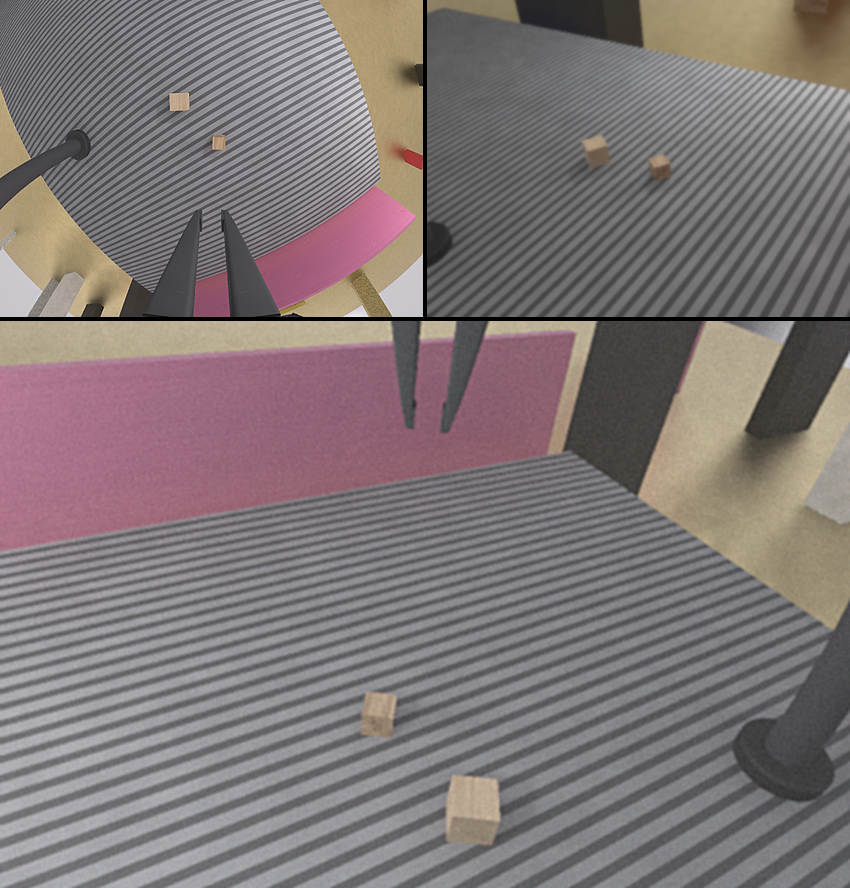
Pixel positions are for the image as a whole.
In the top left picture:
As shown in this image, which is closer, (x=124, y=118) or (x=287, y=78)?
(x=287, y=78)

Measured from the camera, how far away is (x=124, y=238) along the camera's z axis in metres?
0.58

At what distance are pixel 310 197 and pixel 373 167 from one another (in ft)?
0.90

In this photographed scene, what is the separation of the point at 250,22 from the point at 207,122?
27.7 cm

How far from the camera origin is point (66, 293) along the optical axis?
130.3 centimetres

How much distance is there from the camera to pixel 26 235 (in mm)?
1470

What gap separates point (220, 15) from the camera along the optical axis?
368 mm

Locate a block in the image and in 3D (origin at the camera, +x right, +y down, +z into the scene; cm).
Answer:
[218,142], at (1.8, -3.8, 44.1)

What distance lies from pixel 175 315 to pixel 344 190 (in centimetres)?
64.7

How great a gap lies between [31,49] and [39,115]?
0.809 feet

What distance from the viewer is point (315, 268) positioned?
0.49 m

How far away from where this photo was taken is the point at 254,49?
39.7 cm

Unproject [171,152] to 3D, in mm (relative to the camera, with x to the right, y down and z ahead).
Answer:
(-104, -16, 479)

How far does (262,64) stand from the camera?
409 mm

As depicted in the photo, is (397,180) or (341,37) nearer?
(341,37)

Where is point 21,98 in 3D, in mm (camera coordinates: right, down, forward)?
(-682, -217, 411)

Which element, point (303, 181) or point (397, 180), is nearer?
point (303, 181)

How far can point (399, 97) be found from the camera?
970 mm
